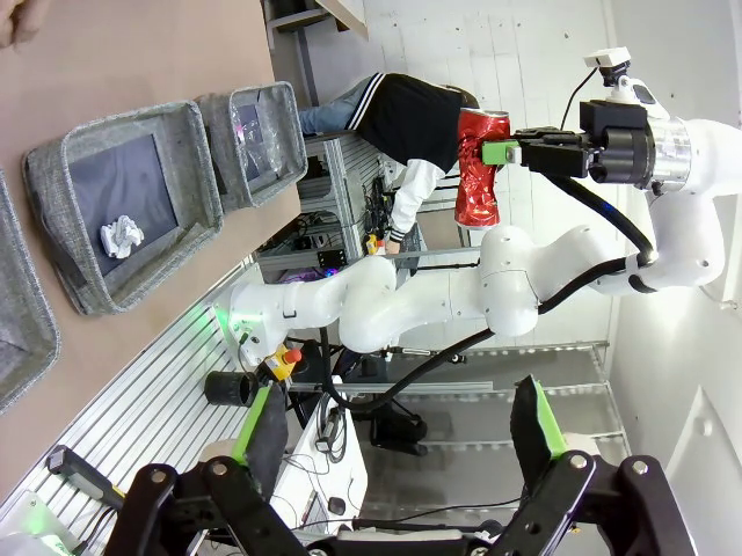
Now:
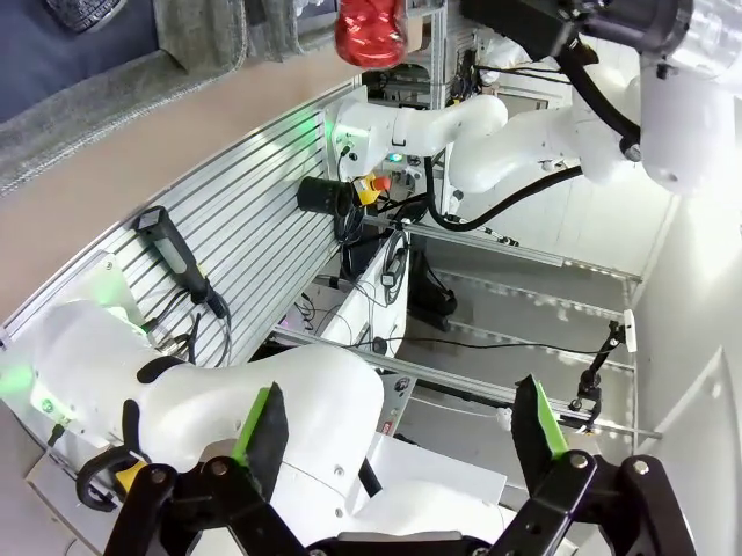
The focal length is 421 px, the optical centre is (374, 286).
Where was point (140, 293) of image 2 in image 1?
[69, 519]
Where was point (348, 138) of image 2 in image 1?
[244, 324]
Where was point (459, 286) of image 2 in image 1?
[430, 403]
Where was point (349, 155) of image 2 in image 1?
[251, 339]
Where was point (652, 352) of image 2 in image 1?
[637, 410]
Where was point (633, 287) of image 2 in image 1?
[602, 353]
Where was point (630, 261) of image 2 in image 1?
[591, 329]
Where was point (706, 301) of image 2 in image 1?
[674, 346]
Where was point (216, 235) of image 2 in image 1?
[128, 454]
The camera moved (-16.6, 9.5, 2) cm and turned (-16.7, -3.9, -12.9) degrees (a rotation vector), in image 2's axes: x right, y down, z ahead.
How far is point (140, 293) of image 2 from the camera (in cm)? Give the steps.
In image 1: (69, 519)
Lens distortion: too large to triangulate
Depth ≈ 54.1 cm
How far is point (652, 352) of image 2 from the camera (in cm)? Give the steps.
In image 1: (637, 410)
Lens distortion: too large to triangulate
Depth ≈ 300.8 cm
